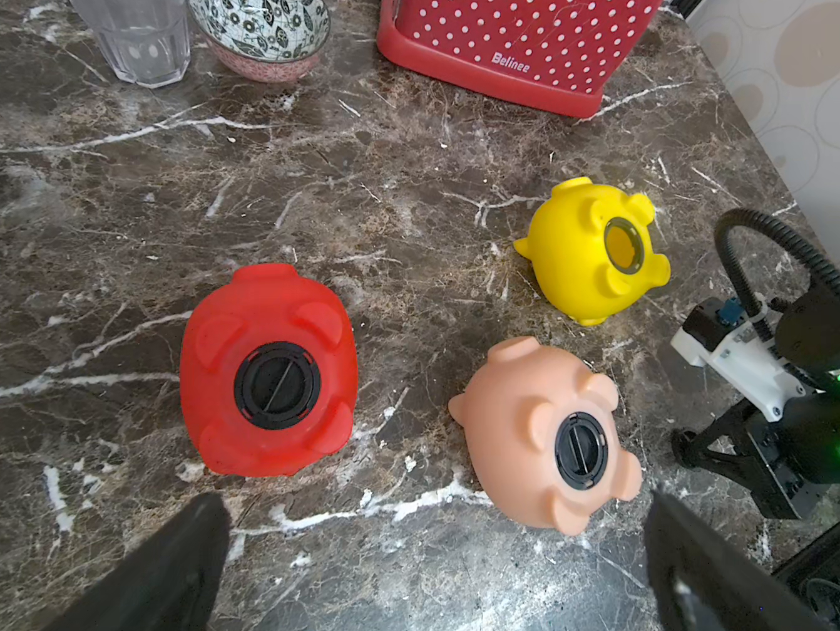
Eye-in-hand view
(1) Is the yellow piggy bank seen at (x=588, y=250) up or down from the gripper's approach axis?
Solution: Shift down.
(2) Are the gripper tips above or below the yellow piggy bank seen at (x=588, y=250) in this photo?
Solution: In the photo, the gripper tips are below the yellow piggy bank seen at (x=588, y=250).
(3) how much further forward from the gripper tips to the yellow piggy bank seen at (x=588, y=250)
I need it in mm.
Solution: 250 mm or so.
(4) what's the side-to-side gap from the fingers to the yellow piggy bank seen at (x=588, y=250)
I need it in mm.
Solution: Estimate: 124 mm to the right.
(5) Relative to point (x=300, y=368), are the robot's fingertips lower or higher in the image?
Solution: In the image, the robot's fingertips appear lower than point (x=300, y=368).
